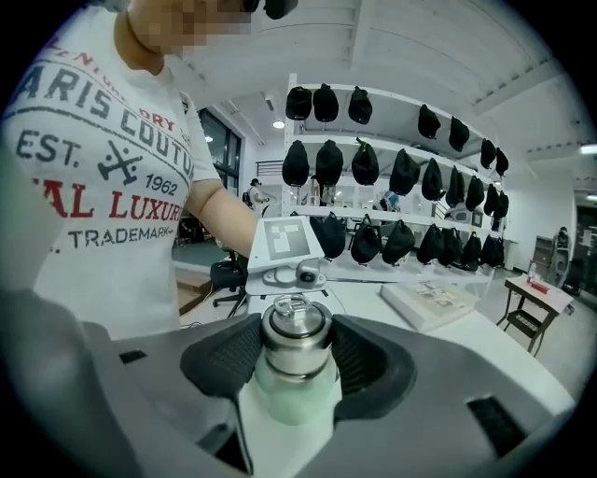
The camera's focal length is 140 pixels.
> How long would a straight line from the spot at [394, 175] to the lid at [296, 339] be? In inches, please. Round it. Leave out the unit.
35
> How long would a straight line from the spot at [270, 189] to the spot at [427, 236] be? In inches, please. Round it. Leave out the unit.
253
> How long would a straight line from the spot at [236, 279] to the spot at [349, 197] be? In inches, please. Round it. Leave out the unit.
183
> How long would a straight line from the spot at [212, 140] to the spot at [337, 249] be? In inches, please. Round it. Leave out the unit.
228
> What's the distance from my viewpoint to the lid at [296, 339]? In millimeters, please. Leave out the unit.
82
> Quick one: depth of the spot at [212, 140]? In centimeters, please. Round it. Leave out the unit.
383
